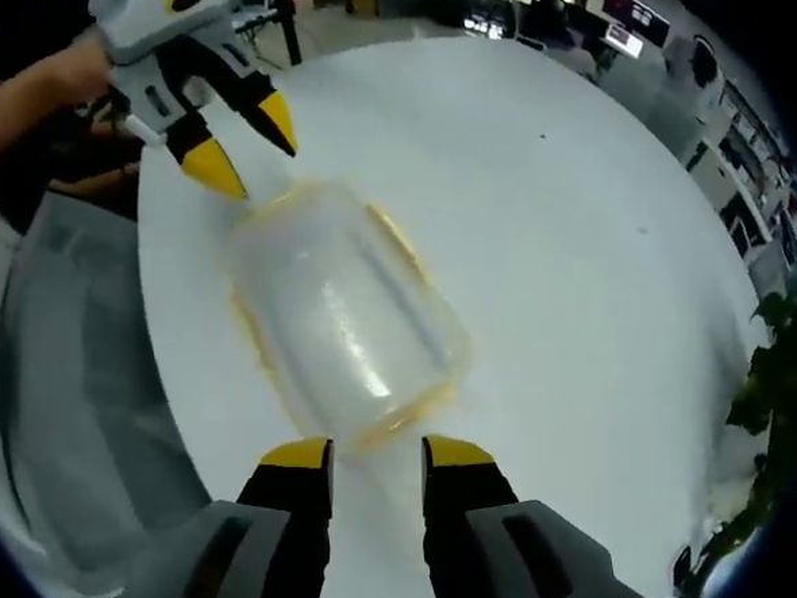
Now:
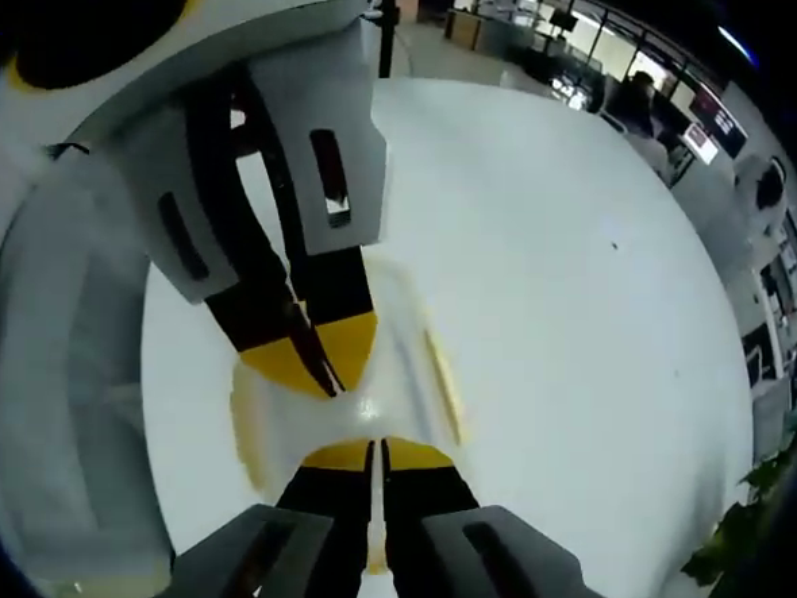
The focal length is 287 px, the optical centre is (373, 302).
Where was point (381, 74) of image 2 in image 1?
[293, 62]
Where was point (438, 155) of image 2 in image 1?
[360, 109]
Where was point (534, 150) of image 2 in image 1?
[447, 81]
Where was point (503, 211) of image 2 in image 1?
[428, 134]
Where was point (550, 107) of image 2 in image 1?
[458, 43]
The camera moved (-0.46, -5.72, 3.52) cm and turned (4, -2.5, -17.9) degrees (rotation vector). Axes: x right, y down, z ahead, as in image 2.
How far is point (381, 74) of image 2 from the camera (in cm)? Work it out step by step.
Same point in image 1: (293, 62)
Lens distortion: too large to triangulate
Estimated depth ~ 64.0 cm
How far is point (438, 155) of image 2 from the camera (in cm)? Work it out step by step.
Same point in image 1: (360, 109)
Lens distortion: too large to triangulate
Estimated depth ~ 33.9 cm
